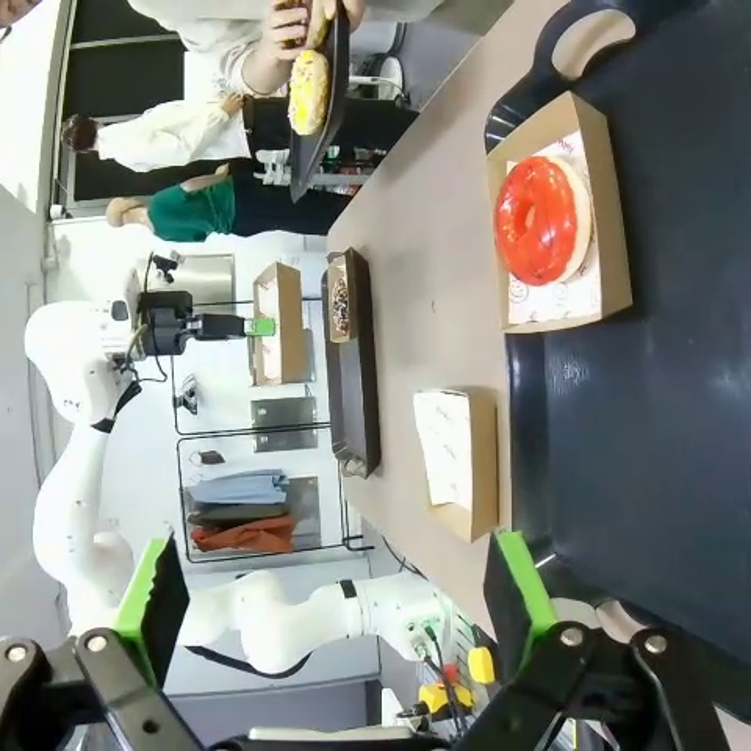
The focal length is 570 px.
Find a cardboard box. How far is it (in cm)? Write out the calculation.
Location: (441, 407)
Edge pixels: (453, 389), (470, 542)
Size in pixels = sqrt((470 - 453)^2 + (542 - 389)^2) = 154 px
Actual size: about 15.4 cm
Depth = focal length * actual size / size in pixels = 570 * 15.4 / 154 = 57.0 cm
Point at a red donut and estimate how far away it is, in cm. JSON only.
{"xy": [543, 204], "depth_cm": 33.8}
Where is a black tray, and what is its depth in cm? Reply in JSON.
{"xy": [665, 421], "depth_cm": 28.8}
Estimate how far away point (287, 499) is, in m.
4.33
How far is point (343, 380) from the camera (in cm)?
111.3
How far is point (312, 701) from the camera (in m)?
4.06
